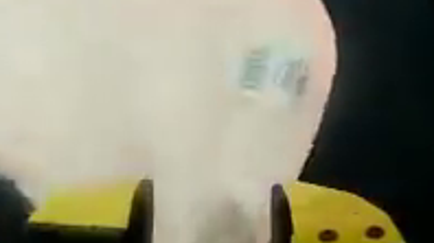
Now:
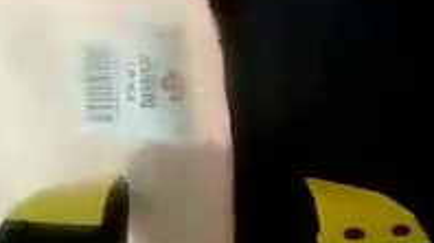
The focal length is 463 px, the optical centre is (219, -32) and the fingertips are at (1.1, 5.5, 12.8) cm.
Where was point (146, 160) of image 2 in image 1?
[270, 117]
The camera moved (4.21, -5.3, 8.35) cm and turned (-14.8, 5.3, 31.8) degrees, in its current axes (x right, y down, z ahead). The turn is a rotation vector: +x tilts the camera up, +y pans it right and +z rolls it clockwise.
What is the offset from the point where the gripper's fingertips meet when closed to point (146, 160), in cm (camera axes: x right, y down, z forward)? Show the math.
Same point in image 1: (270, 117)
Lens distortion: large, but it has little effect on this depth
Corrected for the turn = (270, 117) rotated by (14.8, -5.3, -31.8) degrees = (263, -37)
Disparity in y = -37 - 160 = -197 px
Pixels from centre = -37 - (-32) = -5 px
Depth = (focal length × move down - pixels from centre × move ahead) / disparity = (463 × (-5.3) - (-5) × 8.35) / (-197) = (-2453.9 - (-41.75)) / (-197) = -2412.15 / (-197) = 12.2 cm
Right of the camera ≈ -2.1 cm
Down from the camera ≈ 5.5 cm
From the fingertips = (right, down, depth) - fingertips = (-2.1, 5.5, 12.2) - (1.1, 5.5, 12.8) = (-3.2, 0.0, -0.6) cm
Would the fingertips close on that exact spot? maybe
